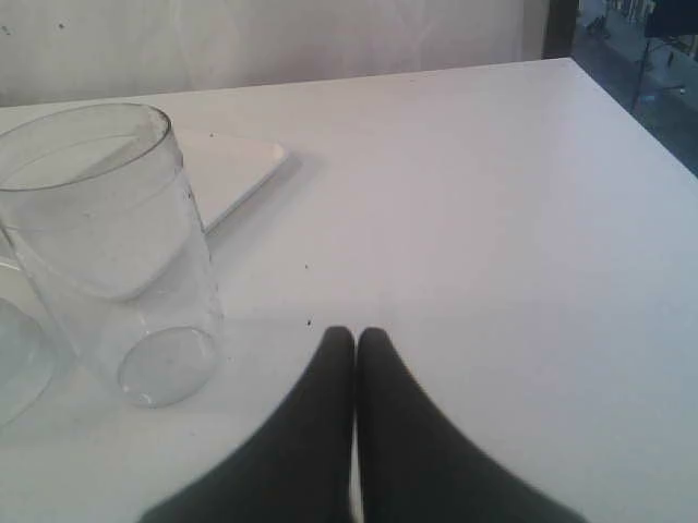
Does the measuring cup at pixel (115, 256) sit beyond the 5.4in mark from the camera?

yes

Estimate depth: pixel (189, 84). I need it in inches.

Its depth is about 28.8in.

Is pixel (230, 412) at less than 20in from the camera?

yes

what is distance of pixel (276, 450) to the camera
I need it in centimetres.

I'd estimate 7.1cm.

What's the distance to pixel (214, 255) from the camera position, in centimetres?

The camera is 41.7cm from pixel (214, 255).

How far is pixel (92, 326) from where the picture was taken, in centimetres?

Looks like 25.2cm.

